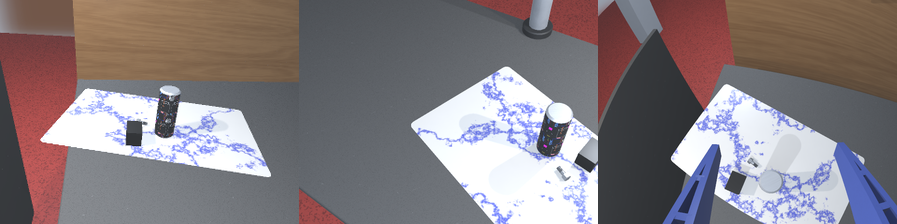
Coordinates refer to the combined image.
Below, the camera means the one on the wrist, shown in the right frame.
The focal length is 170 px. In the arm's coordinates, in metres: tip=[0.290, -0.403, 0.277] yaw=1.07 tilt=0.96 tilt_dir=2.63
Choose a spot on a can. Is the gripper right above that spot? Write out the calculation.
Can: pixel (771, 181)
Spot straight below the gripper: (764, 176)
Error right in the picture ~ 0.013 m
Error up in the picture ~ -0.012 m
Picture right, in the arm's axes = (cos(yaw), sin(yaw)) = (cos(1.07), sin(1.07)) = (0.480, 0.877)
Picture up, in the arm's axes = (-sin(yaw), cos(yaw)) = (-0.877, 0.480)
Move = error right * picture right + error up * picture up = 0.013 * (0.480, 0.877) + (-0.012) * (-0.877, 0.480) = (0.017, 0.006) m
New position = tip + move = (0.290, -0.403) + (0.017, 0.006) = (0.307, -0.397) m
Length of the move = sqrt(0.017**2 + 0.006**2) = 0.018 m
Lined up (within 0.02 m)? 0.018 < 0.02, so yes
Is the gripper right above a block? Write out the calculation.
Block: pixel (735, 182)
Spot straight below the gripper: (764, 176)
Error right in the picture ~ -0.075 m
Error up in the picture ~ -0.014 m
Picture right, in the arm's axes = (cos(yaw), sin(yaw)) = (cos(1.07), sin(1.07)) = (0.480, 0.877)
Picture up, in the arm's axes = (-sin(yaw), cos(yaw)) = (-0.877, 0.480)
Move = error right * picture right + error up * picture up = -0.075 * (0.480, 0.877) + (-0.014) * (-0.877, 0.480) = (-0.024, -0.072) m
New position = tip + move = (0.290, -0.403) + (-0.024, -0.072) = (0.266, -0.475) m
Length of the move = sqrt((-0.024)**2 + (-0.072)**2) = 0.076 m
Lined up (within 0.02 m)? 0.076 >= 0.02, so no
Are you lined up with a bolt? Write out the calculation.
Bolt: pixel (752, 162)
Spot straight below the gripper: (764, 176)
Error right in the picture ~ -0.031 m
Error up in the picture ~ 0.047 m
Picture right, in the arm's axes = (cos(yaw), sin(yaw)) = (cos(1.07), sin(1.07)) = (0.480, 0.877)
Picture up, in the arm's axes = (-sin(yaw), cos(yaw)) = (-0.877, 0.480)
Move = error right * picture right + error up * picture up = -0.031 * (0.480, 0.877) + 0.047 * (-0.877, 0.480) = (-0.056, -0.005) m
New position = tip + move = (0.290, -0.403) + (-0.056, -0.005) = (0.234, -0.408) m
Length of the move = sqrt((-0.056)**2 + (-0.005)**2) = 0.056 m
Lined up (within 0.02 m)? 0.056 >= 0.02, so no
